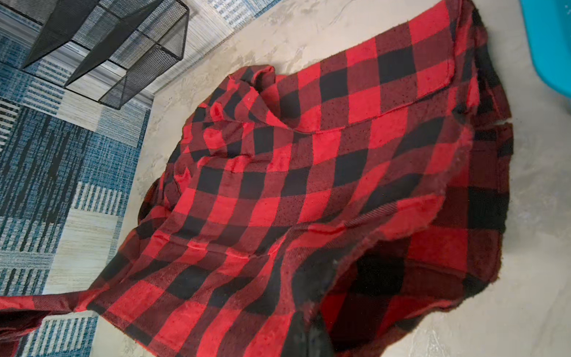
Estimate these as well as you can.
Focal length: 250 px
depth from camera for the shirt @ (320, 161)
A) 11.7 inches
B) 5.4 inches
C) 2.5 inches
D) 1.2 inches
Answer:
A
Which lies at a shorter distance from the camera: the spot at (238, 273) or the spot at (137, 283)?
A) the spot at (238, 273)
B) the spot at (137, 283)
Answer:
A
Tell me the distance between the camera and the spot at (269, 215).
A) 20.6 inches
B) 12.5 inches
Answer:
B
What is the depth value of the spot at (168, 103)?
A) 45.7 inches
B) 72.7 inches
C) 28.8 inches
Answer:
C
Distance from camera to the spot at (220, 231) minus distance to the spot at (517, 327): what is it?
A) 7.7 inches
B) 3.9 inches
Answer:
A
Let me check the distance from the spot at (517, 327) to the spot at (137, 283).
A) 8.1 inches
B) 28.0 inches
C) 15.0 inches
Answer:
C
Would you say the spot at (325, 115) sits under 5 inches away from the camera?
A) Yes
B) No
Answer:
B
